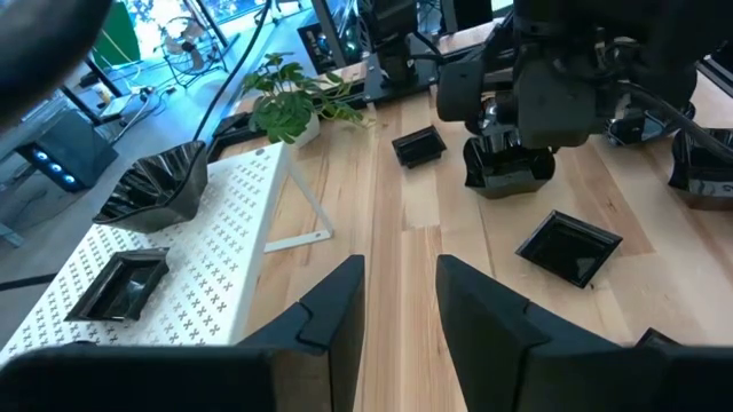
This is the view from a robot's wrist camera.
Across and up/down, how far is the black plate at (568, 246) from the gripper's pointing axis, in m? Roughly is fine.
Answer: Right 0.17 m; down 0.09 m
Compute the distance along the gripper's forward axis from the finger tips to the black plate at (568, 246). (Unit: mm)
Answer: 203 mm
